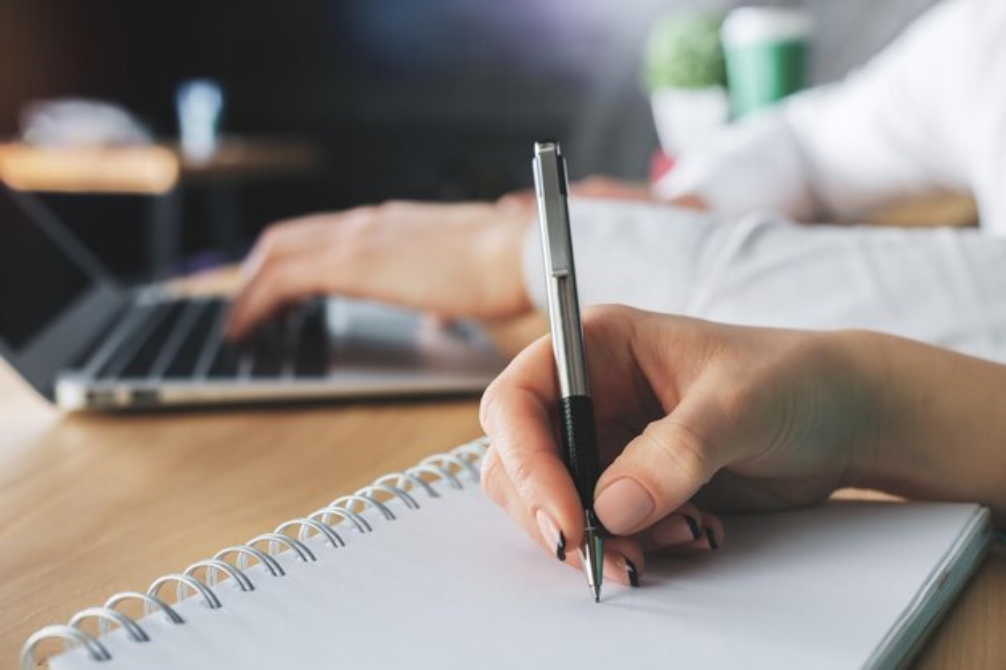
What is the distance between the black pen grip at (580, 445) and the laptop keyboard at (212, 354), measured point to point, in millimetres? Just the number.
368
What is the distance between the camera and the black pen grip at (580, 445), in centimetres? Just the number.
51.5
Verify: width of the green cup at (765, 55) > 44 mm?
yes
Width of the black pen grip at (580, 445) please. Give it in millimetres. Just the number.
10
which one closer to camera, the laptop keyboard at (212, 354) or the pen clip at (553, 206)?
pen clip
